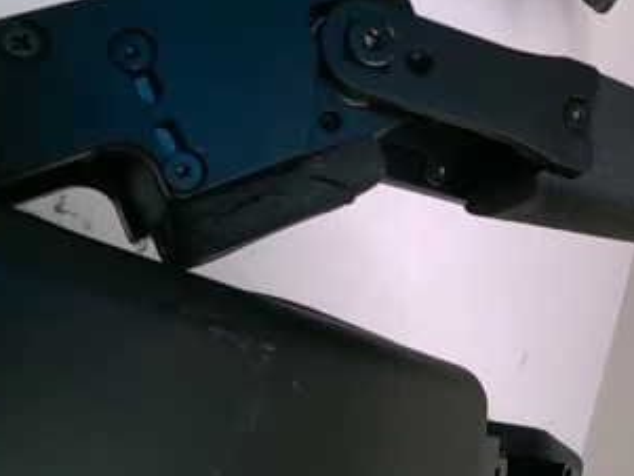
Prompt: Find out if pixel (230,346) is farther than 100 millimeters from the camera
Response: No.

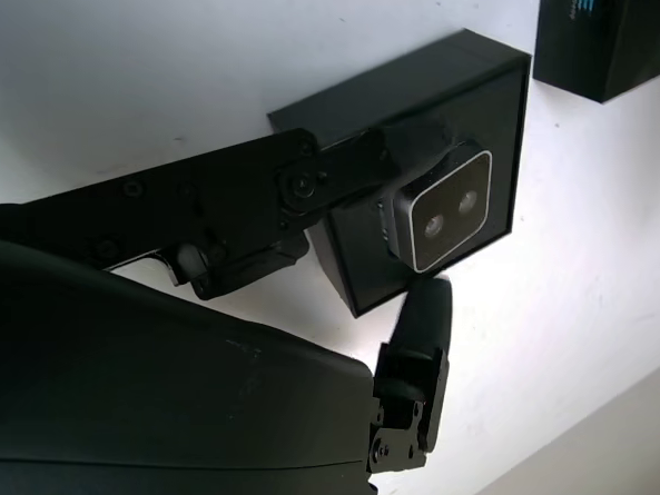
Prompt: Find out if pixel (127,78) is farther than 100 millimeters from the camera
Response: Yes.

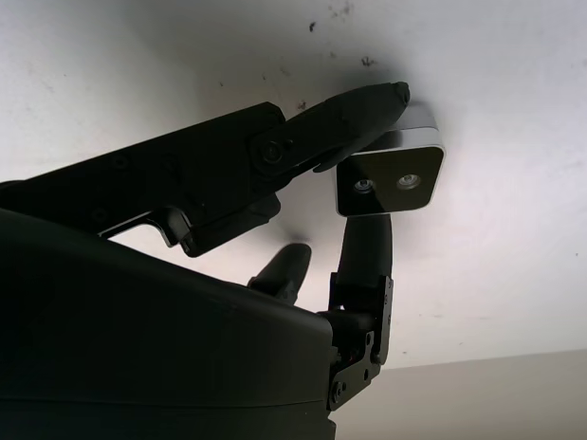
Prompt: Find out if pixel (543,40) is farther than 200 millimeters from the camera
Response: No.

